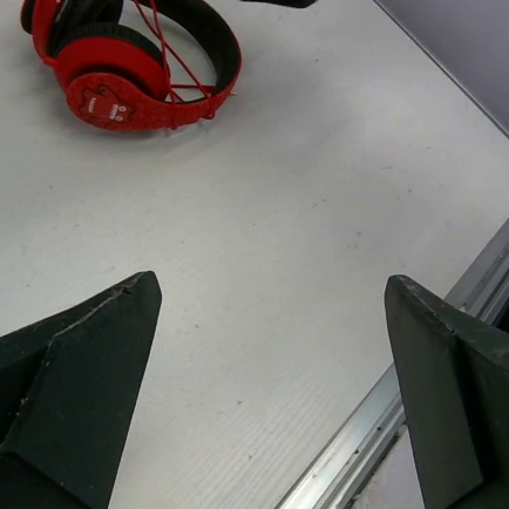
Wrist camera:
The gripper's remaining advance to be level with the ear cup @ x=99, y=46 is 0.239 m.
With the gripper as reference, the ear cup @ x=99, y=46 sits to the left.
